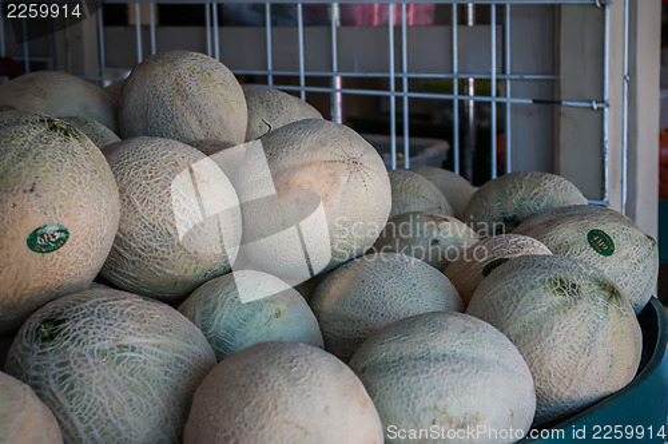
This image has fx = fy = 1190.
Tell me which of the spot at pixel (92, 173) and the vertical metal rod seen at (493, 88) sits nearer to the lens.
the spot at pixel (92, 173)
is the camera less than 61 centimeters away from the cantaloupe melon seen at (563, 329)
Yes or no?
no
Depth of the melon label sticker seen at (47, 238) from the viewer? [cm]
95.1 centimeters
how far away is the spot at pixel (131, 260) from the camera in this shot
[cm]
104.5 centimeters
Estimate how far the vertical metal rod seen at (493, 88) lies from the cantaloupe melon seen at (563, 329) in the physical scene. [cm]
60.7 centimeters
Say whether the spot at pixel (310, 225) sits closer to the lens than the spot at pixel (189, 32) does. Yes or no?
yes
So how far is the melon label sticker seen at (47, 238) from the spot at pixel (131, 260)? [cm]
10.9 centimeters
